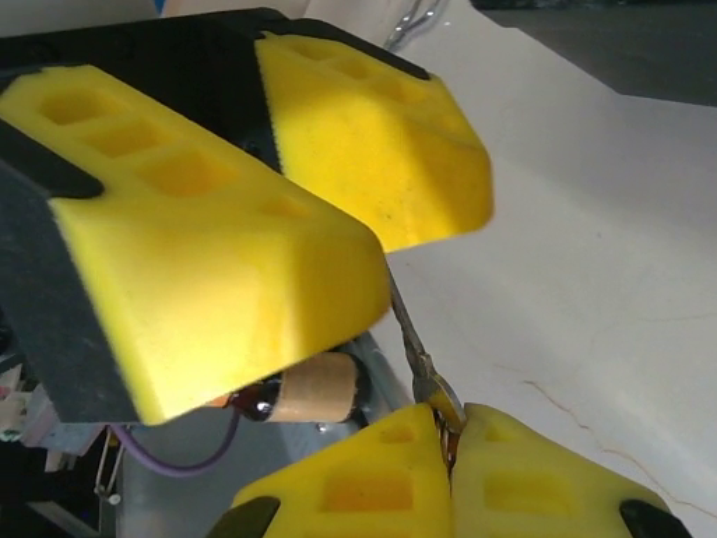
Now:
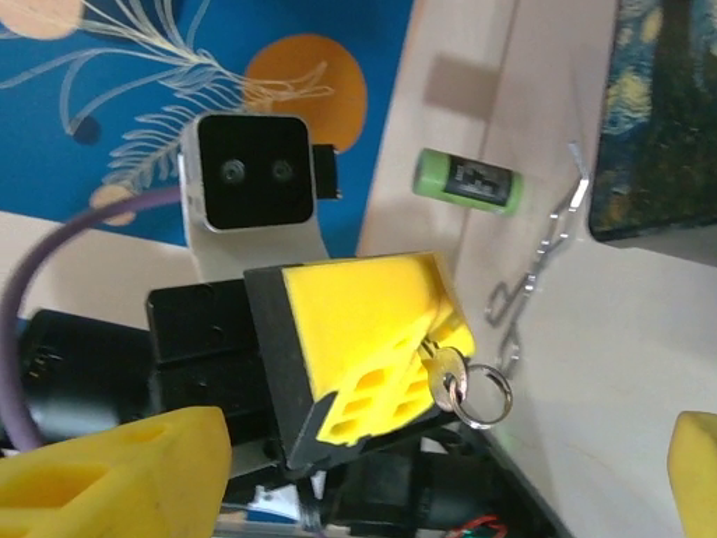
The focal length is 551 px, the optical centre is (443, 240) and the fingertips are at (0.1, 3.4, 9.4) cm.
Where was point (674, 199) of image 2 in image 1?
out of view
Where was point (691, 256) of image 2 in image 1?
[578, 58]
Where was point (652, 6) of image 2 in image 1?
out of view
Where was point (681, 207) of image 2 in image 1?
out of view
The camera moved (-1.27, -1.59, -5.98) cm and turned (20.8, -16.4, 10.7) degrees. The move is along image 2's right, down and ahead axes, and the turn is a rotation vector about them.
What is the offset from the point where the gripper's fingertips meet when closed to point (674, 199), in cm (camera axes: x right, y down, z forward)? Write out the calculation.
Match in image 1: out of view, so can't triangulate
Depth ~ 20.8 cm
Right of the camera = (x - centre x) * depth / focal length = (674 - 443) * 20.8 / 551 = 8.7 cm
Down from the camera = (y - centre y) * depth / focal length = (199 - 240) * 20.8 / 551 = -1.5 cm
From the fingertips = (right, down, depth) - fingertips = (8.7, -1.5, 20.8) - (0.1, 3.4, 9.4) = (8.6, -4.9, 11.4) cm
Is that point where the fingertips would close? no
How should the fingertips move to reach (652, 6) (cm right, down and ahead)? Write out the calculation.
Match in image 1: out of view, so can't triangulate
Depth ~ 25.3 cm
Right of the camera ~ 9.7 cm
Down from the camera ~ -10.9 cm
From the fingertips = (right, down, depth) - fingertips = (9.7, -10.9, 25.3) - (0.1, 3.4, 9.4) = (9.6, -14.3, 15.9) cm
Is that point where the fingertips would close? no
